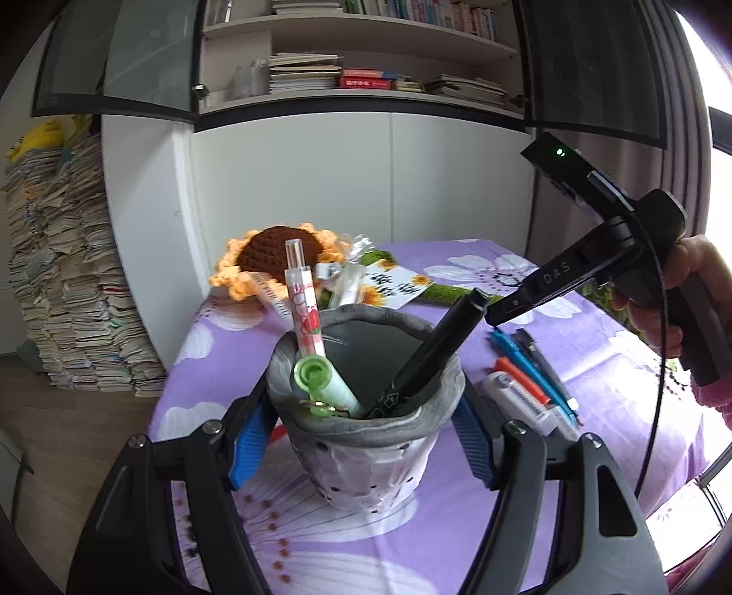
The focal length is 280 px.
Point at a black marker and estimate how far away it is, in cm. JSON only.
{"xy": [463, 316], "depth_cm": 8.2}
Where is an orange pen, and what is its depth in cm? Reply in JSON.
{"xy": [502, 364], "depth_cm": 23.7}
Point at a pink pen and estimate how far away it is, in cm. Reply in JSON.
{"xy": [298, 275], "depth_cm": 9.8}
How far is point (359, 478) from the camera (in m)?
0.09
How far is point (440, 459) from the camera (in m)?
0.17
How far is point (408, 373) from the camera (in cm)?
9.6
